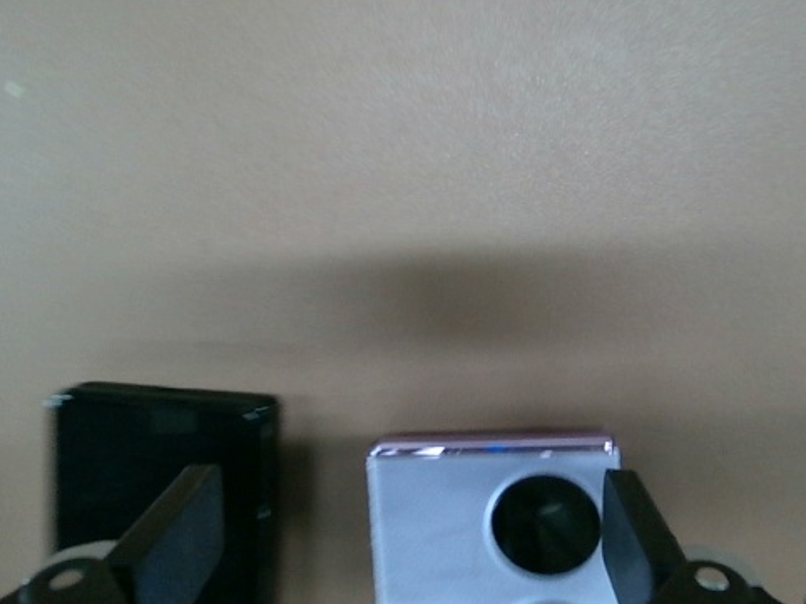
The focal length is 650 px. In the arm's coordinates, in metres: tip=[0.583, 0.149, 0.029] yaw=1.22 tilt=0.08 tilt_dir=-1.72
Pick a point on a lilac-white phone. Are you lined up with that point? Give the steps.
Lilac-white phone: at (467, 522)
Where the gripper would land: (428, 435)
Gap right in the image ~ 0.011 m
Gap up in the image ~ -0.024 m
Image right, in the arm's axes = (cos(yaw), sin(yaw)) = (cos(1.22), sin(1.22)) = (0.344, 0.939)
Image up, in the arm's axes = (-sin(yaw), cos(yaw)) = (-0.939, 0.344)
Move = gap right * image right + gap up * image up = 0.011 * (0.344, 0.939) + (-0.024) * (-0.939, 0.344) = (0.026, 0.002) m
New position = tip + move = (0.583, 0.149) + (0.026, 0.002) = (0.609, 0.151) m
Distance to move = sqrt(0.026**2 + 0.002**2) = 0.026 m
Lined up (within 0.02 m)? 0.026 >= 0.02, so no
